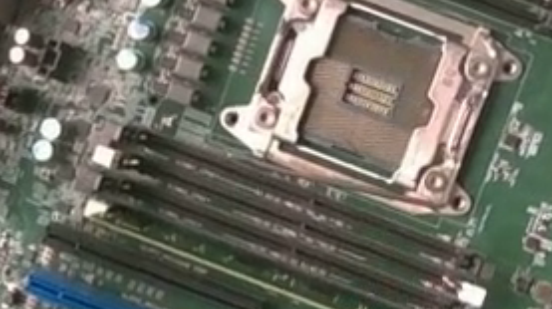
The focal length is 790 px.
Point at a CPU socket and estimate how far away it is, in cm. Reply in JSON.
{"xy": [373, 88], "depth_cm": 30.8}
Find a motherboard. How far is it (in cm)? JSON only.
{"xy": [305, 136], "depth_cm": 31.0}
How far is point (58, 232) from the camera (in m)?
0.307
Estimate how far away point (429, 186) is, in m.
0.304
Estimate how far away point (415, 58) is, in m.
0.307
